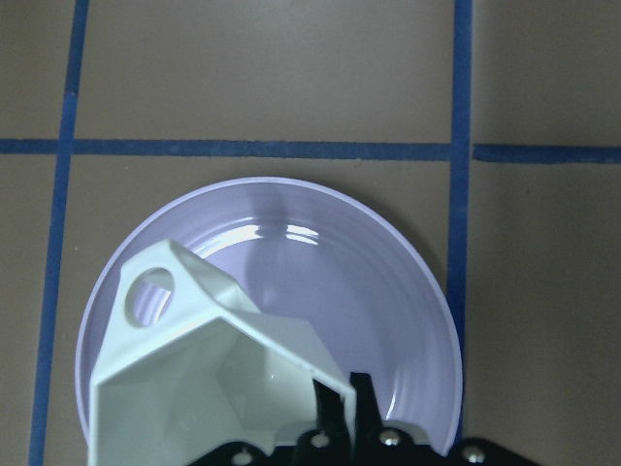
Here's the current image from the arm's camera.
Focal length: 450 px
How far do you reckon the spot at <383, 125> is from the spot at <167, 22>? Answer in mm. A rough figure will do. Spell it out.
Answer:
one hundred forty-seven millimetres
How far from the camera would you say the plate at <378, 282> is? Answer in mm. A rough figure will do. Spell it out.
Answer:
two hundred thirty-six millimetres
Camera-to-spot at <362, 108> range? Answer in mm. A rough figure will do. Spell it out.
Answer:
two hundred fifty-four millimetres
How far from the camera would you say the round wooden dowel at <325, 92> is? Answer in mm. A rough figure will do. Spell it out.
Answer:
no round wooden dowel in view
